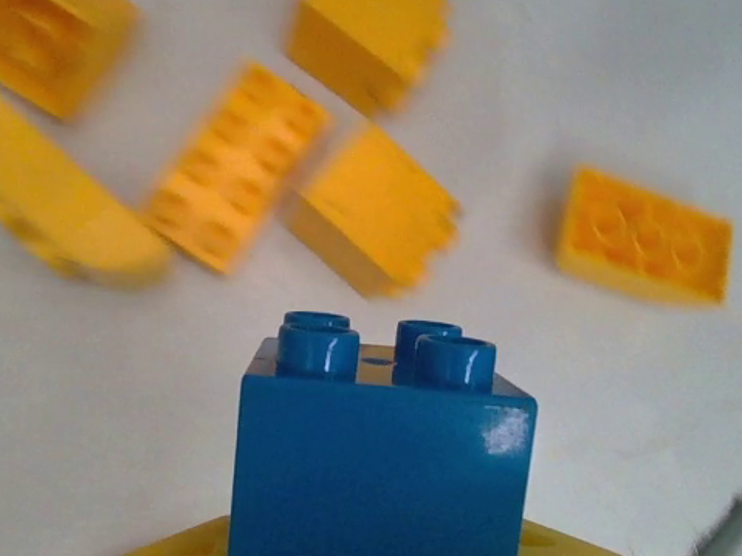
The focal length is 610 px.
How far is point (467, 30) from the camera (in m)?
0.224
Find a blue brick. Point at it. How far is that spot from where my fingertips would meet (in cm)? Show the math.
Where the fingertips would meet: at (359, 549), depth ≈ 9.4 cm
Blue brick: at (381, 471), depth ≈ 6.2 cm
Ahead = object depth - fingertip depth = 6.2 - 9.4 = -3.2 cm
Right of the fingertips ≈ 0.2 cm
Down from the fingertips ≈ -2.0 cm
Straight-line distance = √(ahead² + right² + down²) = √((-3.2)² + 0.2² + (-2.0)²) = 3.8 cm
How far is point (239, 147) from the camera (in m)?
0.186
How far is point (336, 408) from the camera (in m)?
0.061
